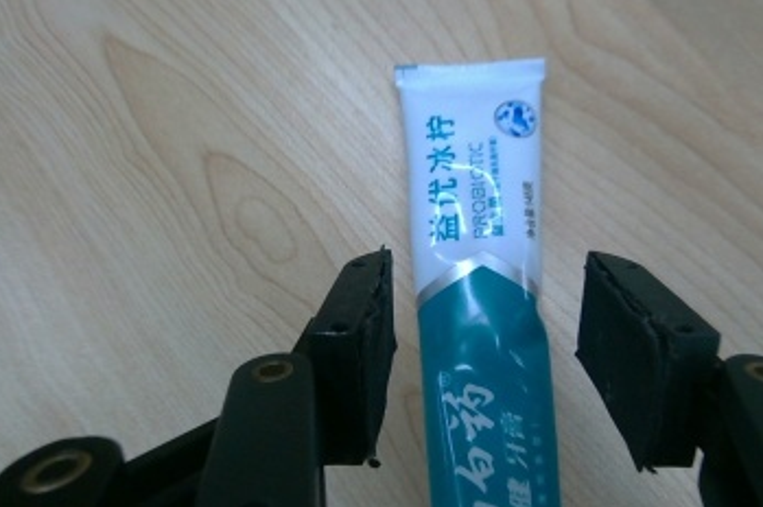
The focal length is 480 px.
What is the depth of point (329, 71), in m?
0.157
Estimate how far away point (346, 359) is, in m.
0.070
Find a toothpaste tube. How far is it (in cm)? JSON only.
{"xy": [473, 103], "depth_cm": 13.9}
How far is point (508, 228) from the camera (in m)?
0.128
